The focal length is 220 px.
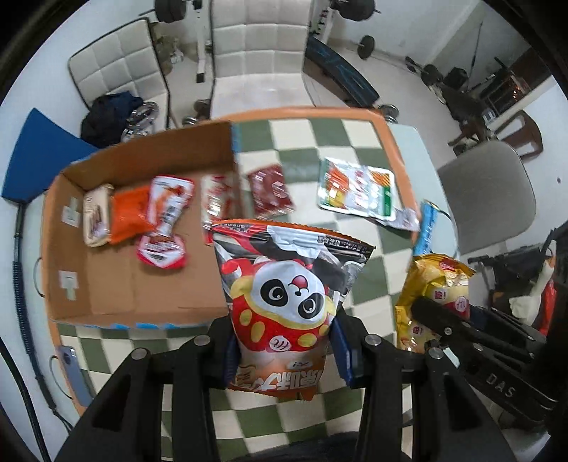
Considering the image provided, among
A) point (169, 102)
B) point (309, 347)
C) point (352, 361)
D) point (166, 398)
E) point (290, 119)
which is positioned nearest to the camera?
point (352, 361)

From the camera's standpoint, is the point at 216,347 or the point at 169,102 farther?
the point at 169,102

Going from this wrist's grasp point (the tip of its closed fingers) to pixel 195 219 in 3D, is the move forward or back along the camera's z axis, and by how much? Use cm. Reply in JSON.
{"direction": "forward", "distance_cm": 18.8}

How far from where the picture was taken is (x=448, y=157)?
1.408 meters

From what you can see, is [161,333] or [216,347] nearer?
[216,347]

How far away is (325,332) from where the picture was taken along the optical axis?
9.1cm

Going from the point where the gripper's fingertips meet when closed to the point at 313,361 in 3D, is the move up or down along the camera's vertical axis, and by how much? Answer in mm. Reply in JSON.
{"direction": "down", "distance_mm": 23}

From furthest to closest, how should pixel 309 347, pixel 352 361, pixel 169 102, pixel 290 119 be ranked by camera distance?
pixel 169 102, pixel 290 119, pixel 309 347, pixel 352 361

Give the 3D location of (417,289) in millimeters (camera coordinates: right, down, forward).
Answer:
(99, 36, 139)

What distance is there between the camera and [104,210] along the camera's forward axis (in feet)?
0.884

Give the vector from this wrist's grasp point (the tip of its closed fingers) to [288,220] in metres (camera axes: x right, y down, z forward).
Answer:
(0.005, -0.069, 0.219)

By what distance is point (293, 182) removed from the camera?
362mm

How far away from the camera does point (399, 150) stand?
413 mm

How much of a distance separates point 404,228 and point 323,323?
1.143ft

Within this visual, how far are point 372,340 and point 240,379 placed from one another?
6.5 cm

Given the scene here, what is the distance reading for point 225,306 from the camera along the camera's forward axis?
0.304m

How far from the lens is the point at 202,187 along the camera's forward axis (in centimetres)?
32.7

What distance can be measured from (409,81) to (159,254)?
2.617 meters

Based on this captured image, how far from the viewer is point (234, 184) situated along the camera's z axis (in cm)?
32.9

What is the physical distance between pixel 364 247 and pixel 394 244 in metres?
0.322

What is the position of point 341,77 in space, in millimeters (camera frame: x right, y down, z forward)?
(389, -1144, 1169)

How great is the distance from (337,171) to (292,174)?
0.082 metres

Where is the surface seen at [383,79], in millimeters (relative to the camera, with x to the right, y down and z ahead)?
(921, -1516, 1469)

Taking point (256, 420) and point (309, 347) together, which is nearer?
point (309, 347)

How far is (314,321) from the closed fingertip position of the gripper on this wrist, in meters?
0.044

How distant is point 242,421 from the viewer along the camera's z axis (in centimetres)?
28.0

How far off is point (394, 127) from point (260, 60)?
0.666 metres
